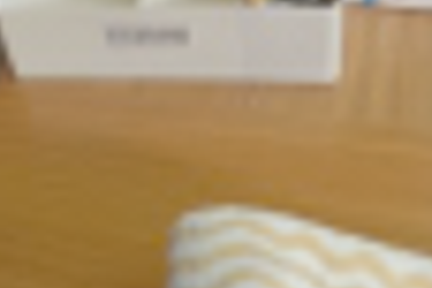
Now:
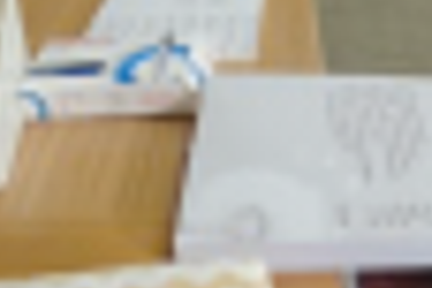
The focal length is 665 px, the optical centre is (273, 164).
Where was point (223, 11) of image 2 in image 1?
out of view
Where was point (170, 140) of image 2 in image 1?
out of view
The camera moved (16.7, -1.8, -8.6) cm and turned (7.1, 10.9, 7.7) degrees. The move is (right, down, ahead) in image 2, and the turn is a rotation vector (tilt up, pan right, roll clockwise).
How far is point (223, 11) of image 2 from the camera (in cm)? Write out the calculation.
In image 1: out of view, so can't triangulate
Depth by eye ~ 69.8 cm
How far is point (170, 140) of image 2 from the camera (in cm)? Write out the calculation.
In image 1: out of view, so can't triangulate
Depth by eye ~ 53.2 cm
